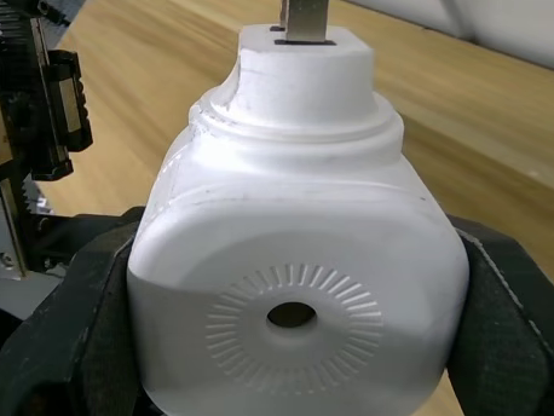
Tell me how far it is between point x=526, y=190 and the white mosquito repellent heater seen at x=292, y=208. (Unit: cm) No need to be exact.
I'd say 22 cm.

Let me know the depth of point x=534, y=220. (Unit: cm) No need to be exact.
Depth: 24 cm.

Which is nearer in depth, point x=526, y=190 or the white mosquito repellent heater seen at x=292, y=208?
It's the white mosquito repellent heater seen at x=292, y=208.

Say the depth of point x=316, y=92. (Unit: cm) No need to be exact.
About 7 cm from the camera.

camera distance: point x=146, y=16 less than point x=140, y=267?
No

